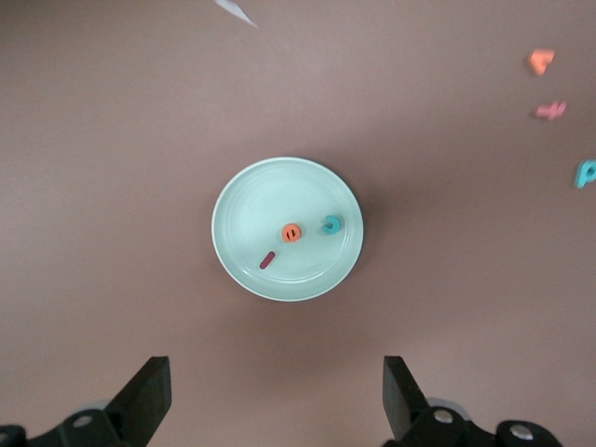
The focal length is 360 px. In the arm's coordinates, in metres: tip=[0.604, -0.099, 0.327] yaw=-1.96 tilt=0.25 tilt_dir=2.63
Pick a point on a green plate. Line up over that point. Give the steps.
Green plate: at (280, 191)
Where the gripper would land: (300, 192)
Gap right in the picture ≈ -0.025 m
Gap up in the picture ≈ 0.002 m
Picture right, in the arm's axes = (cos(yaw), sin(yaw)) = (cos(-1.96), sin(-1.96)) = (-0.379, -0.925)
Picture up, in the arm's axes = (-sin(yaw), cos(yaw)) = (0.925, -0.379)
Move = gap right · picture right + gap up · picture up = -0.025 · (-0.379, -0.925) + 0.002 · (0.925, -0.379) = (0.011, 0.022) m
New position = tip + move = (0.604, -0.099) + (0.011, 0.022) = (0.615, -0.077) m
Length of the move = √(0.011² + 0.022²) = 0.025 m
Lined up to begin with (within 0.02 m)? 0.025 ≥ 0.02, so no
